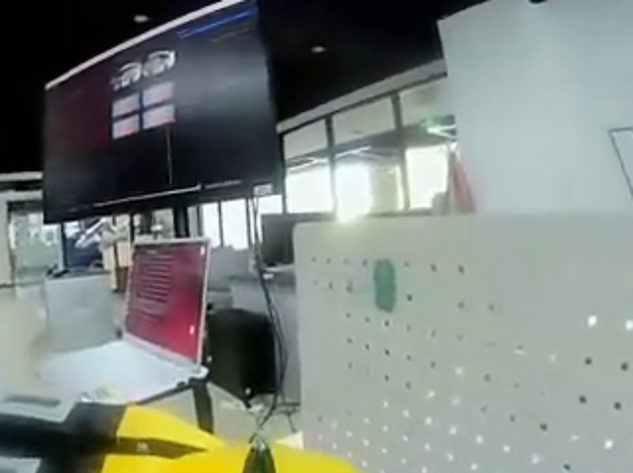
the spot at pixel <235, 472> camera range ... 0.08 m
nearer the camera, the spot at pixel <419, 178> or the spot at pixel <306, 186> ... the spot at pixel <419, 178>
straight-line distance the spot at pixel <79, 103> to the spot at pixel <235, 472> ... 0.90 m
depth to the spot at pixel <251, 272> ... 3.09 m
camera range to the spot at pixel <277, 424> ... 2.33 m
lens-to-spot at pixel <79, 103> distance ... 0.76 m
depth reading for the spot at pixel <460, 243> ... 0.29 m
